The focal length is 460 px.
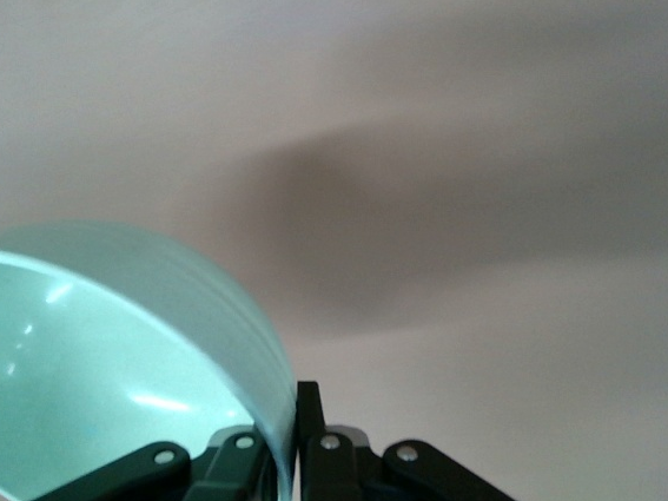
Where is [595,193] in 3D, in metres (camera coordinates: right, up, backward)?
(0.143, 0.031, -0.250)

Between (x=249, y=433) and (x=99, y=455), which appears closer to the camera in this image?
(x=249, y=433)

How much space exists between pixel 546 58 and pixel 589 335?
0.587ft

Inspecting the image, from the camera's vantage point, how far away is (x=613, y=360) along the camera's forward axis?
305 millimetres

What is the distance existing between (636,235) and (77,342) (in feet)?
0.94

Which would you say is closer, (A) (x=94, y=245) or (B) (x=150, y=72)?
(A) (x=94, y=245)

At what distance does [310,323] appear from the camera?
0.31 m

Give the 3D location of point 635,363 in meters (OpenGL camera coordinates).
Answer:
(0.200, -0.075, -0.305)

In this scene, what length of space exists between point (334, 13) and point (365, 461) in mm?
195

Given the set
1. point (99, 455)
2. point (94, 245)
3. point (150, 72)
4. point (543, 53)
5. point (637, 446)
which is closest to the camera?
point (94, 245)

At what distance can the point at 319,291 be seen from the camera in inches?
11.77

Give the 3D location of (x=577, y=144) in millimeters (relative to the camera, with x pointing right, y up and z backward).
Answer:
(127, 55, -237)

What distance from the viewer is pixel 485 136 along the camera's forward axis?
0.24 metres

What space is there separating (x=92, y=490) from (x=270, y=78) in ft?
0.65

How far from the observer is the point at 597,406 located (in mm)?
326

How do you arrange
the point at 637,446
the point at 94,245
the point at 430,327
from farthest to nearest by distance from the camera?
the point at 637,446 → the point at 430,327 → the point at 94,245

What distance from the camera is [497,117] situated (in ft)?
0.77

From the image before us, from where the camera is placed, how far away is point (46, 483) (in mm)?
163

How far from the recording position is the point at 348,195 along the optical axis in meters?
0.26

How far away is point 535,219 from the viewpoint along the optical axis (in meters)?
0.26

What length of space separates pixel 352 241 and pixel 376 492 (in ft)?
0.59

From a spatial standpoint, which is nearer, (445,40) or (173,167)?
(445,40)

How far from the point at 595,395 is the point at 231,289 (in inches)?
11.93
